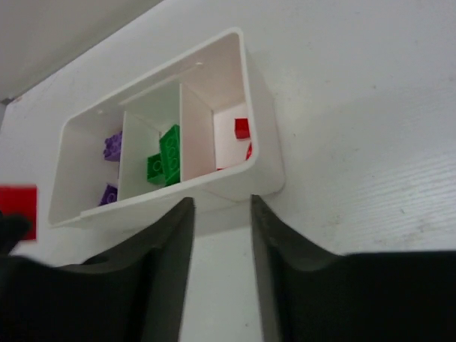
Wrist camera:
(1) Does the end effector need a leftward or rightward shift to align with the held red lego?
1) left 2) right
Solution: 1)
